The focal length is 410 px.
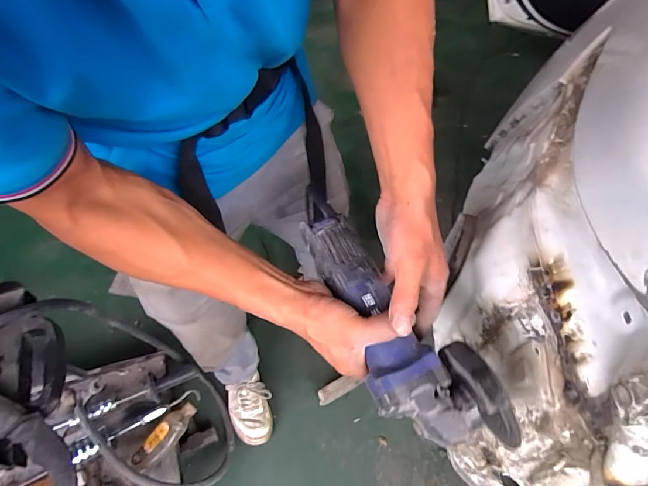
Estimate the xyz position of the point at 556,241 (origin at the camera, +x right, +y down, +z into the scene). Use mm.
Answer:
(247, -1, 434)

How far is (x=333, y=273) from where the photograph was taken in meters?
0.428

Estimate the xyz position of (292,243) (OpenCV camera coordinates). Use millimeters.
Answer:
(-71, 1, 899)

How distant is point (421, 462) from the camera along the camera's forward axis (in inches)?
41.96

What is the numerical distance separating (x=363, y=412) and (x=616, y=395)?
90.4 centimetres

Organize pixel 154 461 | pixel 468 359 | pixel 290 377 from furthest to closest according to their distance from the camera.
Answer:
pixel 290 377 > pixel 154 461 > pixel 468 359

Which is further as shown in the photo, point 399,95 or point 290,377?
point 290,377

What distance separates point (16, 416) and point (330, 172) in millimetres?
566

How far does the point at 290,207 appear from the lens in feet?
2.325

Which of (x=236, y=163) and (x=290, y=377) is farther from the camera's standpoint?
(x=290, y=377)

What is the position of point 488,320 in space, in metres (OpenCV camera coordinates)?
(0.206, 0.098, 0.510)

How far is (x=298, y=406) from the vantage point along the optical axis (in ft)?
3.657

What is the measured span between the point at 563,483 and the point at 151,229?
1.587 feet

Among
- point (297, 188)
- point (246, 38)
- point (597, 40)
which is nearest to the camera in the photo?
point (246, 38)

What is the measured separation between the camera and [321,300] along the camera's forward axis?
39.6cm

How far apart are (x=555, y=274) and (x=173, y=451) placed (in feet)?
3.056

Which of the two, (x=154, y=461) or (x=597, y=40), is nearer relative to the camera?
(x=597, y=40)

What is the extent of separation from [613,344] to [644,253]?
172 mm

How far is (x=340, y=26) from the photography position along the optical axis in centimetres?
39.5

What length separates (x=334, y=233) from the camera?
44.3 centimetres

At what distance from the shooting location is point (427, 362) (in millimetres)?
374

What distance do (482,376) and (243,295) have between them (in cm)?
22.3

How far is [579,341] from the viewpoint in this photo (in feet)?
1.234
